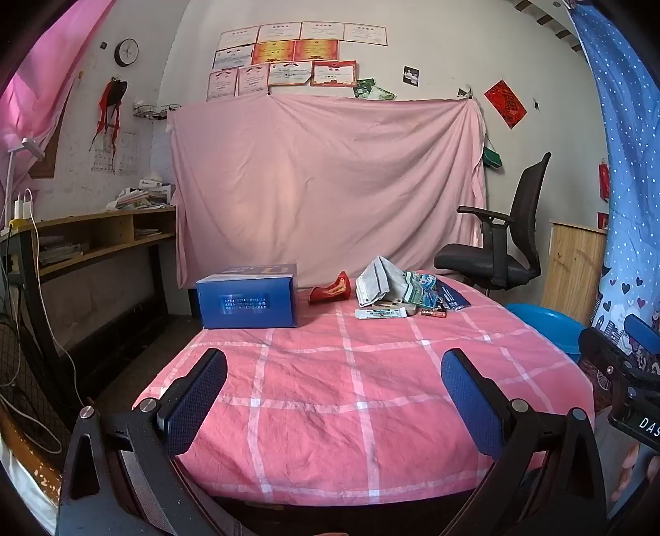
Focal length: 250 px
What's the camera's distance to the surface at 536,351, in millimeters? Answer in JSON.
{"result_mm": 260}
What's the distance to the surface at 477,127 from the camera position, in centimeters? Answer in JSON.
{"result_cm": 115.6}
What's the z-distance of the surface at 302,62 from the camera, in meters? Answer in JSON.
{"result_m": 1.110}
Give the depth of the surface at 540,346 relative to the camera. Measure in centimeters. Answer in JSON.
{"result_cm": 26.8}
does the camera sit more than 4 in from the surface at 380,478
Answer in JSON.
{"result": true}
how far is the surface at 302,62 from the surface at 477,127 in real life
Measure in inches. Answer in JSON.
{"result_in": 44.7}
